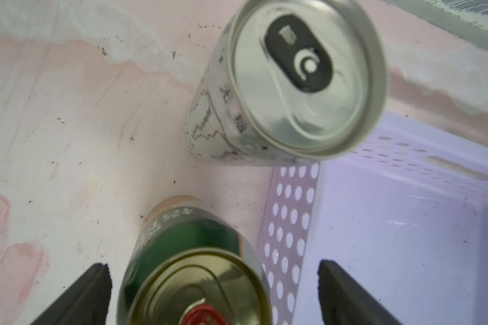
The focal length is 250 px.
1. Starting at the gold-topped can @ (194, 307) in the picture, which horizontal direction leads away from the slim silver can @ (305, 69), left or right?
Left
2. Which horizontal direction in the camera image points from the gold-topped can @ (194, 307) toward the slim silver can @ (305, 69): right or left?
Right
